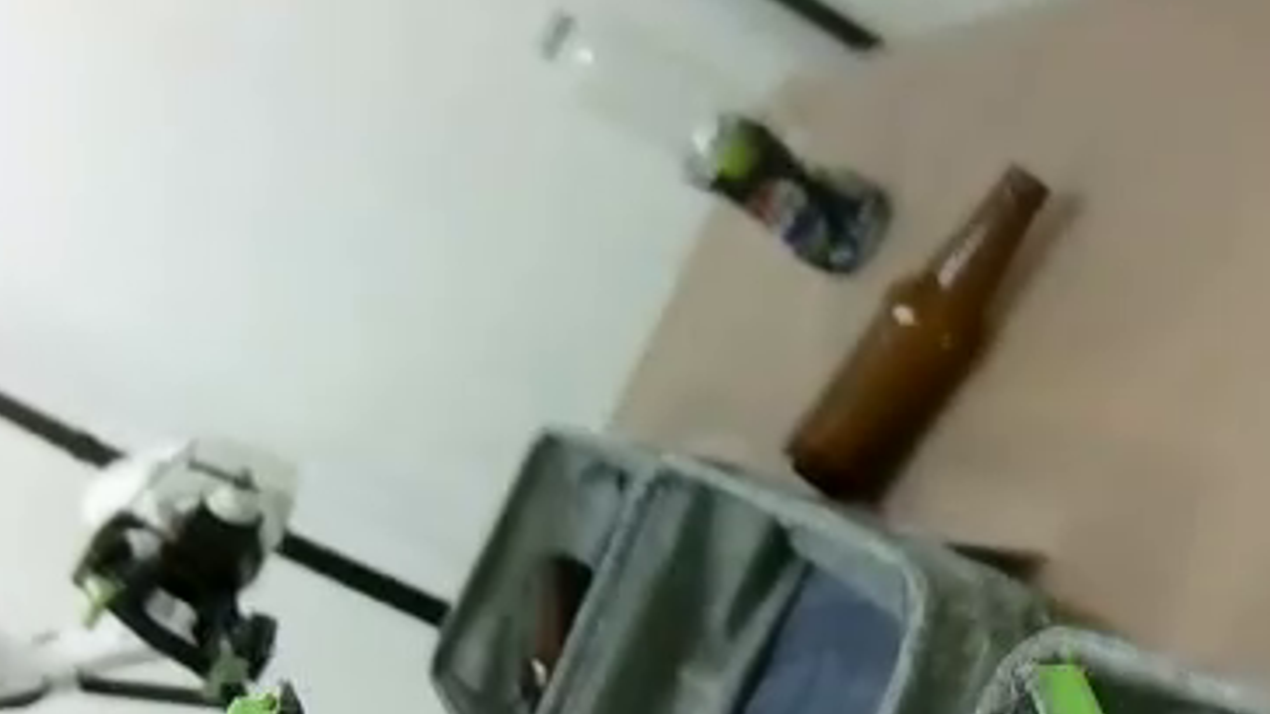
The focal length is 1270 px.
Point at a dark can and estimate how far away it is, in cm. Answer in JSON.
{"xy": [823, 215], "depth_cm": 80.8}
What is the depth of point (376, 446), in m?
1.644
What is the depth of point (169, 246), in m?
1.570
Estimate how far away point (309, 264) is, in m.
1.636
